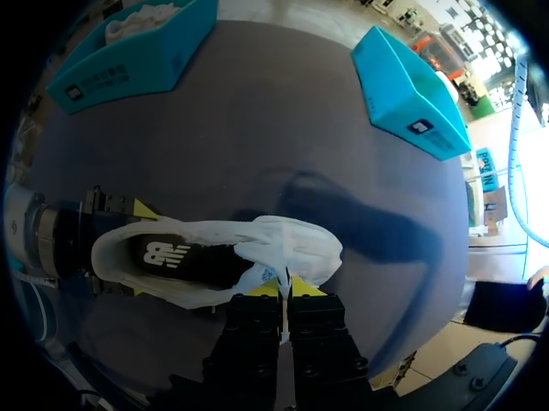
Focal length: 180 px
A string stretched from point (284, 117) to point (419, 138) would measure thirty-five centimetres.
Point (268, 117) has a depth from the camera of twenty-seven centimetres.
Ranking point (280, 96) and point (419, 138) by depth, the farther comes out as point (419, 138).
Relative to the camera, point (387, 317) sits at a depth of thirty centimetres.
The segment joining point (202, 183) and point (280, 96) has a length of twenty centimetres.
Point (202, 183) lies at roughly twenty-three centimetres from the camera.
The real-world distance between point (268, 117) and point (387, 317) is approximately forty-seven centimetres.
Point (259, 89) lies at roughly twenty-seven centimetres from the camera.
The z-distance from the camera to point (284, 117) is twenty-eight centimetres.
